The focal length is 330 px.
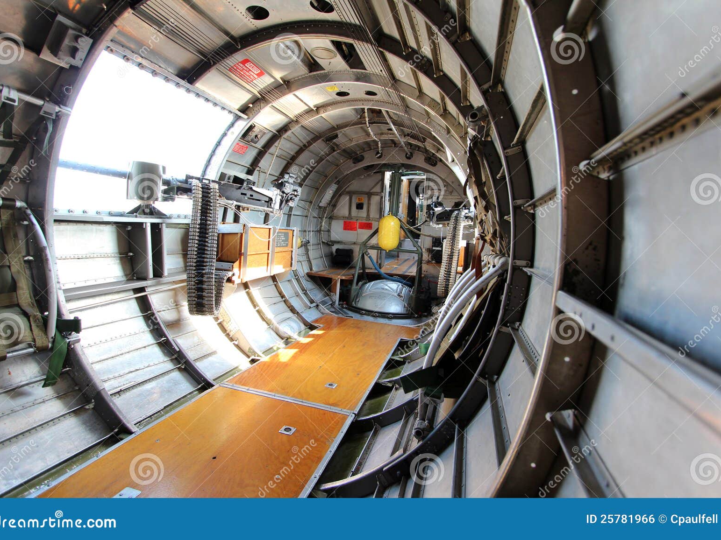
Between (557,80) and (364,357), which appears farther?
(364,357)

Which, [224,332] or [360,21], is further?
[224,332]

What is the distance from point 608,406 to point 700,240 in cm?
73

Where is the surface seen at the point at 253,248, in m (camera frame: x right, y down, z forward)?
(-2.11, -0.41, 6.34)

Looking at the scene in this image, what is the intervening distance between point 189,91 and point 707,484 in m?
6.83

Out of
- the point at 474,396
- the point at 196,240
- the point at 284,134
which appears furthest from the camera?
the point at 284,134

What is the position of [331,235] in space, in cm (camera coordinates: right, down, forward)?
(-117, -139, 1300)

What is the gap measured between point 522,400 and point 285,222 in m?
9.01

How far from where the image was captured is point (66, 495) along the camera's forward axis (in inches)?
118

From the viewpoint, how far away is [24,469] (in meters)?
3.25

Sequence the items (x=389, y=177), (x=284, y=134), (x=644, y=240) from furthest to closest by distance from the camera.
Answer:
(x=389, y=177)
(x=284, y=134)
(x=644, y=240)

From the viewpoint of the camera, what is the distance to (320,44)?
5.05 m

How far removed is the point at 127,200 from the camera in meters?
5.50

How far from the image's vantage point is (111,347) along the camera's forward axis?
4765 millimetres

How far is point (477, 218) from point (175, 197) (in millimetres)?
5259

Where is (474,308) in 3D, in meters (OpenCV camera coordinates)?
(1.27, 0.43, 3.63)

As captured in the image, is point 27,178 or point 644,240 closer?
point 644,240

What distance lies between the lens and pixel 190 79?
526 cm

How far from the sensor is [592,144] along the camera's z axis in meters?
1.40

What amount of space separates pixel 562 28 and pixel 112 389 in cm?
580

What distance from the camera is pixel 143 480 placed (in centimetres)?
322

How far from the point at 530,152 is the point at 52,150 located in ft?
17.2

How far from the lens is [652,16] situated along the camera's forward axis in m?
1.11
